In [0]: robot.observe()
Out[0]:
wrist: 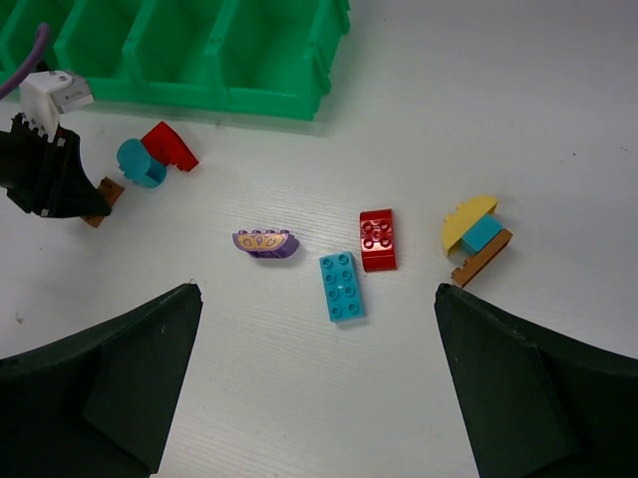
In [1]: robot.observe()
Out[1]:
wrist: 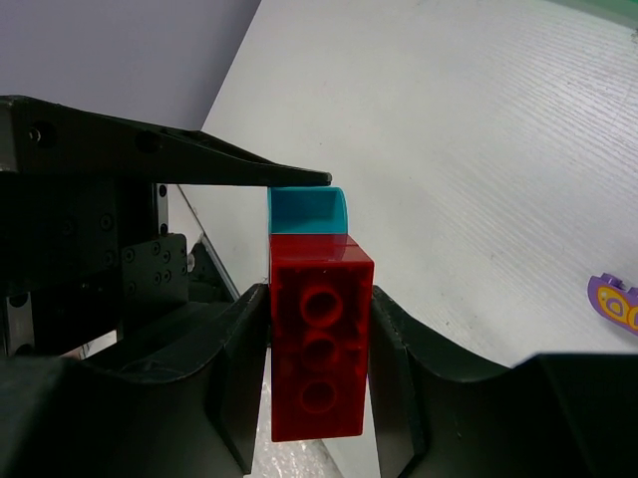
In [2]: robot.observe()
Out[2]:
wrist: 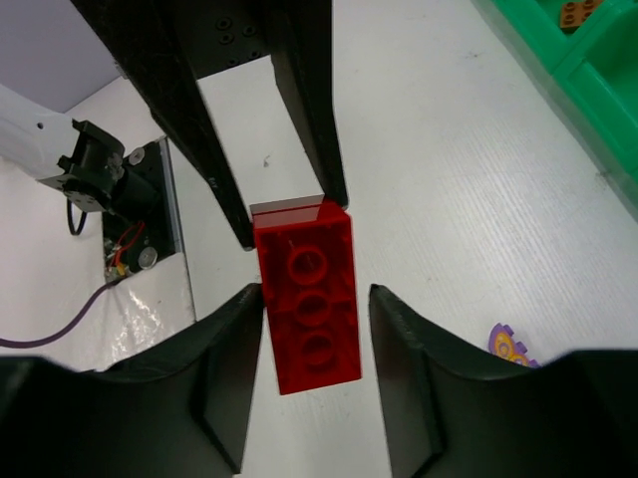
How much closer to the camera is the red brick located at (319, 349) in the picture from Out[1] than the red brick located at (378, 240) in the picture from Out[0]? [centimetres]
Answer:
25.1
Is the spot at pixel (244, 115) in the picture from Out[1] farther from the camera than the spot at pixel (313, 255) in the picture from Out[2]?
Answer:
yep
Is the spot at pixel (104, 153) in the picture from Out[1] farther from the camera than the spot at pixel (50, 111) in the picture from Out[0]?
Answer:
nope
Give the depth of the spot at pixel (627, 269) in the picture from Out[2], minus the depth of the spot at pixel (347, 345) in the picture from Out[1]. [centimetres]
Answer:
19.1
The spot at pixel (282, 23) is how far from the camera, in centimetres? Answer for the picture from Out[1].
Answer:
53.8
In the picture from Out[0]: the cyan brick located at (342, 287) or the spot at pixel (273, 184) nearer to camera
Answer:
cyan brick located at (342, 287)
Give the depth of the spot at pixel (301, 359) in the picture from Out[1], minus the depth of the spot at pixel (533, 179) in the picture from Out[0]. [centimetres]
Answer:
-24.5
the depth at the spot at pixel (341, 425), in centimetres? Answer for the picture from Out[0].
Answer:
35.3
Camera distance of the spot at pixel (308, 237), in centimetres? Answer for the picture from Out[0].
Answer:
41.8
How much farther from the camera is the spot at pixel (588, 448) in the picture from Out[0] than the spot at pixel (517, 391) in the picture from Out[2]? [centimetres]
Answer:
2.1
